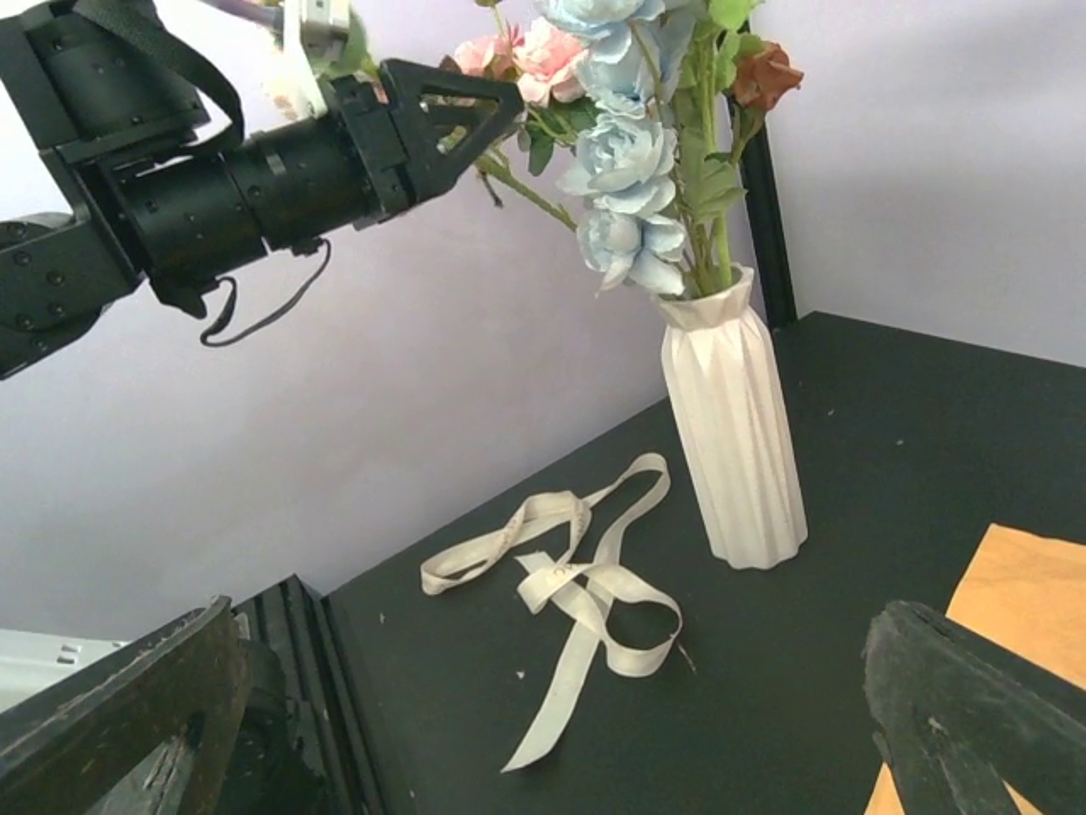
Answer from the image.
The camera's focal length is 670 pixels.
gripper aperture needed for the vase seen at (718, 357)? Measure in cm. Format: JSON
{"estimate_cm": 7.8}
Which one is closer to the lens, the ribbon seen at (453, 567) or the vase seen at (718, 357), in this image? Format: JSON
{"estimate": "vase"}
How far does the paper seen at (1020, 593) lie from the point of view of this shot? Measure in cm. Format: JSON
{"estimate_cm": 43.7}
